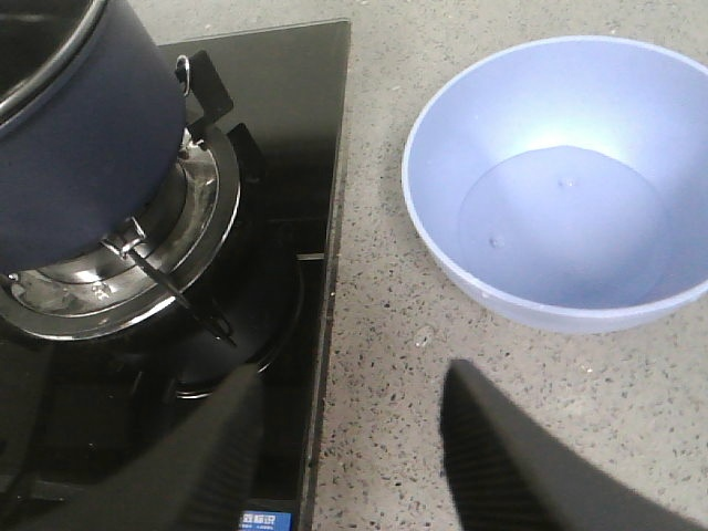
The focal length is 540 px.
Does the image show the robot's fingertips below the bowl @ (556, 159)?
Yes.
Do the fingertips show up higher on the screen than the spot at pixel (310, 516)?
Yes.
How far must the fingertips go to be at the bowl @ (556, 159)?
About 232 millimeters.
